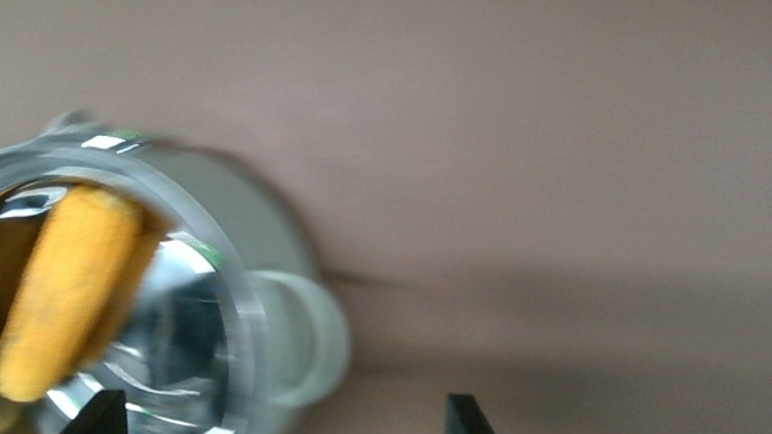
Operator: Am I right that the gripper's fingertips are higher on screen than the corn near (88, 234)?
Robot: no
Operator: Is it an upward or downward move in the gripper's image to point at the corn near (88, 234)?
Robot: up
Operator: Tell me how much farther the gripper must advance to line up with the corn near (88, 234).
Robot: about 5.8 inches
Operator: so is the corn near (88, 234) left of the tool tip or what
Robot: yes
